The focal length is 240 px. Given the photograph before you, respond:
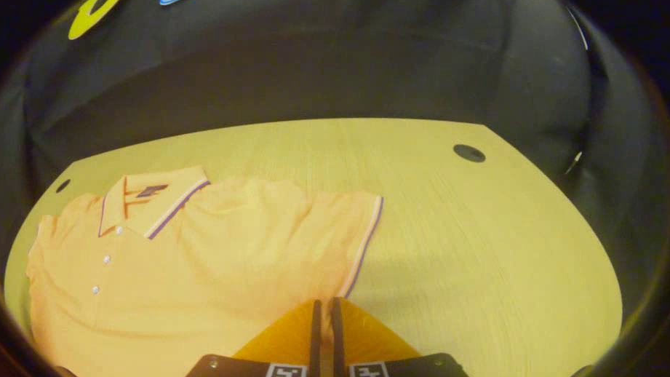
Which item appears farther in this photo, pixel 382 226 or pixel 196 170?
pixel 196 170

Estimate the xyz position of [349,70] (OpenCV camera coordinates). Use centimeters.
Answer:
(2.6, -22.4, 34.6)

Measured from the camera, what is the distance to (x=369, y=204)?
211mm

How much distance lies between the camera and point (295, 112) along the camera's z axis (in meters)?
0.39

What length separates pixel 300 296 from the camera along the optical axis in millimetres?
142

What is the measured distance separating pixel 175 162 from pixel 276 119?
7.70 inches

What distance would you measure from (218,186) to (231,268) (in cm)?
12.4

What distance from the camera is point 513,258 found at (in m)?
0.16

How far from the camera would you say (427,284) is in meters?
0.15

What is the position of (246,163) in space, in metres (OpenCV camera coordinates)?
(-0.113, -0.038, 0.285)

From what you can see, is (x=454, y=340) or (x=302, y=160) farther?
(x=302, y=160)

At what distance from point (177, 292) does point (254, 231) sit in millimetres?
91

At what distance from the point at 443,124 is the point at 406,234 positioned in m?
0.32

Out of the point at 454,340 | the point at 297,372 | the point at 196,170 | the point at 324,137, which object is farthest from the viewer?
the point at 324,137

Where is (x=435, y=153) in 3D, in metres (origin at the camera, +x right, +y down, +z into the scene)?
(0.142, -0.057, 0.307)

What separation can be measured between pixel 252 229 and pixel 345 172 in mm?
126

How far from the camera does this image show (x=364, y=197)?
22.0cm

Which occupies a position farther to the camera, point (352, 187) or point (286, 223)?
point (352, 187)

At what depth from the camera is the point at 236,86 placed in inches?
13.61

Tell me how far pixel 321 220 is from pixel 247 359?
0.15m

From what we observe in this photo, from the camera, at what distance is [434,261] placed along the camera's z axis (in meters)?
0.17

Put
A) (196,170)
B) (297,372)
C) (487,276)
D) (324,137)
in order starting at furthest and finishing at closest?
(324,137)
(196,170)
(487,276)
(297,372)

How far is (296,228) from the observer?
19.6 cm
